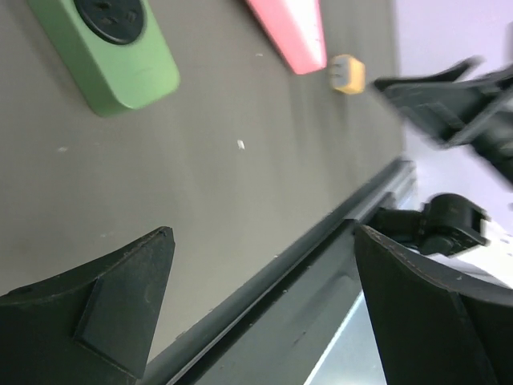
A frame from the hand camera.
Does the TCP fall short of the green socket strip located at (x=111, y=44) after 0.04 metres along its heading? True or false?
True.
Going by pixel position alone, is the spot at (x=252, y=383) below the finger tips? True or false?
True.
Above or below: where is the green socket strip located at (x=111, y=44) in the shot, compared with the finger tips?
Above.
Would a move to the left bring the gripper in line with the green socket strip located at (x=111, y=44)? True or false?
True.
